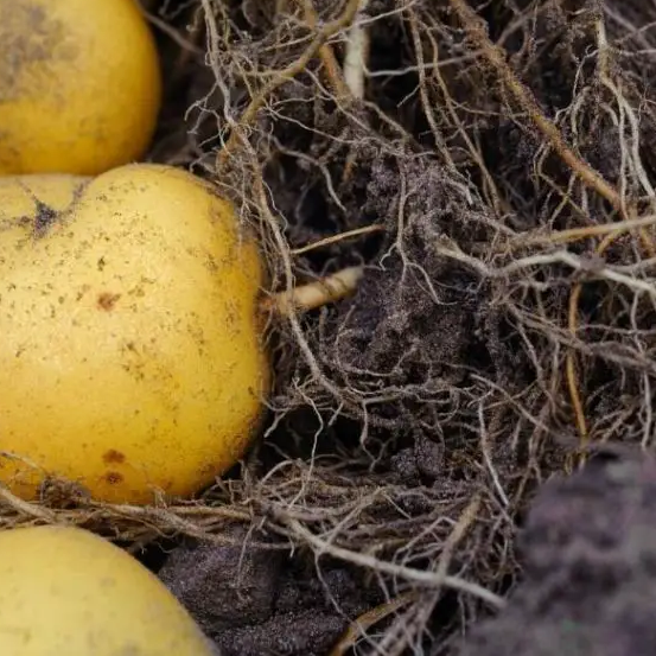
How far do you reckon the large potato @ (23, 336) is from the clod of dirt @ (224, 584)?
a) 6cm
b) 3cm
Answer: a)
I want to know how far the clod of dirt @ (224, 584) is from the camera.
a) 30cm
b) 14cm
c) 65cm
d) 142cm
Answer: a)
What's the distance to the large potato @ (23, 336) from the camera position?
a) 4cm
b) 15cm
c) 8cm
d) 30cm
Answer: d)
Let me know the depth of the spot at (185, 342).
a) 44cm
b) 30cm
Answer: b)
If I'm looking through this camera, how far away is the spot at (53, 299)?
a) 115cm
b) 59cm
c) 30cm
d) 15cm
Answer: c)
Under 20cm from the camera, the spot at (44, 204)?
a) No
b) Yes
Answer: a)
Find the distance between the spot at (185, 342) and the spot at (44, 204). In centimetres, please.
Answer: 4cm
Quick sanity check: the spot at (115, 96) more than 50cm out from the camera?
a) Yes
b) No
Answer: b)
